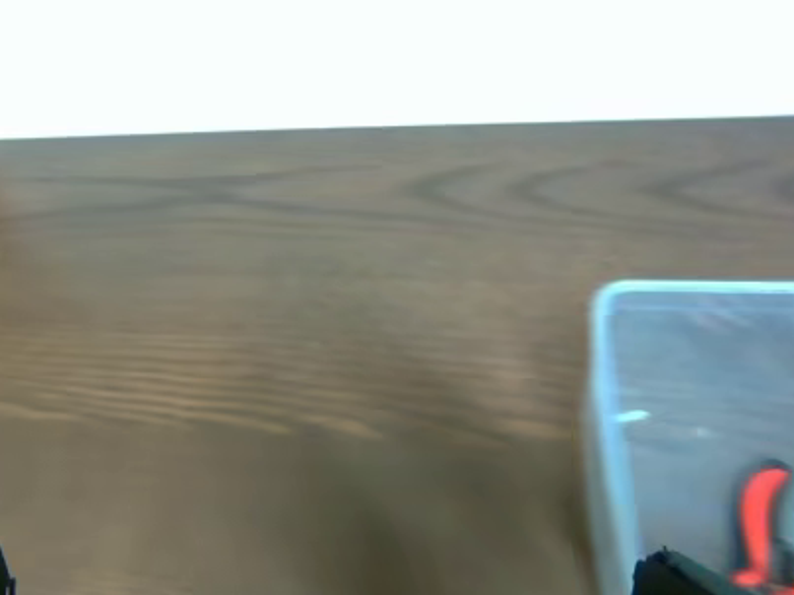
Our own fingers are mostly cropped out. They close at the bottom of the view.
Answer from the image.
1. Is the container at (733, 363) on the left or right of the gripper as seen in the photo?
right
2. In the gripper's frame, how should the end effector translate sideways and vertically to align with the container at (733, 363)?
right: 26.5 cm; down: 11.4 cm
